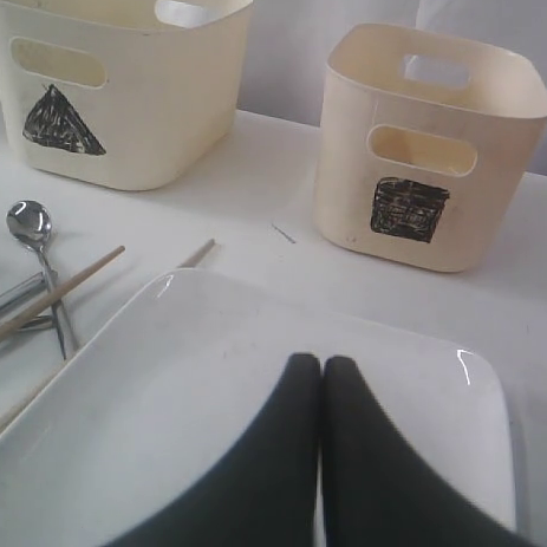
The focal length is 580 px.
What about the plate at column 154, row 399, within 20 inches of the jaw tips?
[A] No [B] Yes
B
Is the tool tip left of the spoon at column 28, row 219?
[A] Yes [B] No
B
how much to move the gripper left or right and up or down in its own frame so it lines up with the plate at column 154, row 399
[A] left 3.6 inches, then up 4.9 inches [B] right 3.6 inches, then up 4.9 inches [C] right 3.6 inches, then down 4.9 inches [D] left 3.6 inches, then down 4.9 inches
D
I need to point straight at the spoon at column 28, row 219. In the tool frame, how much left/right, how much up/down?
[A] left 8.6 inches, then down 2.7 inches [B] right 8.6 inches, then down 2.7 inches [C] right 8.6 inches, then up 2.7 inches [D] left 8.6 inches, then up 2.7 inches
A
